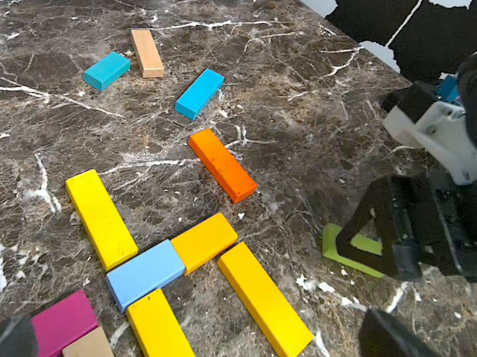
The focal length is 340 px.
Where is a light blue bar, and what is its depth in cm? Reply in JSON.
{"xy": [149, 270], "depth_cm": 28.0}
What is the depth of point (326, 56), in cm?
61.5
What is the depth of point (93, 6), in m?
0.556
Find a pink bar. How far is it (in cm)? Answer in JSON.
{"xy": [66, 320], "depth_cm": 24.4}
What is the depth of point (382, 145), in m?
0.478
